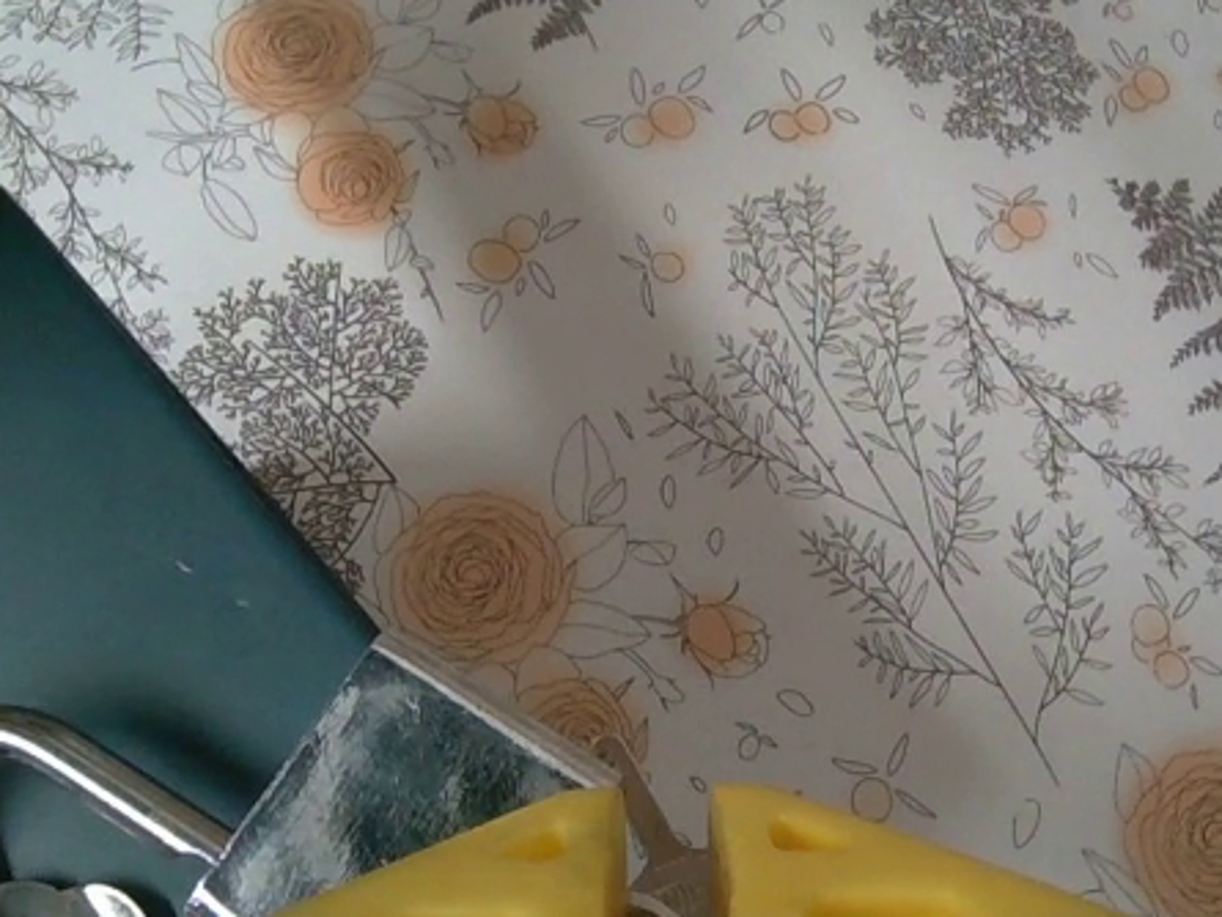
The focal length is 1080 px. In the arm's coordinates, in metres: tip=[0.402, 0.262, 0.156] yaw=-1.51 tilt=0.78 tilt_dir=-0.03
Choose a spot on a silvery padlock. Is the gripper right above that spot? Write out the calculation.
Silvery padlock: at (407, 764)
Where the gripper would land: (601, 821)
Offset right in the picture ≈ -0.024 m
Offset up in the picture ≈ 0.006 m
Picture right, in the arm's axes = (cos(yaw), sin(yaw)) = (cos(-1.51), sin(-1.51)) = (0.061, -0.998)
Picture up, in the arm's axes = (-sin(yaw), cos(yaw)) = (0.998, 0.061)
Move = offset right · picture right + offset up · picture up = -0.024 · (0.061, -0.998) + 0.006 · (0.998, 0.061) = (0.005, 0.024) m
New position = tip + move = (0.402, 0.262) + (0.005, 0.024) = (0.407, 0.286) m
Length of the move = √(0.005² + 0.024²) = 0.025 m
Lined up (within 0.02 m)? 0.025 ≥ 0.02, so no
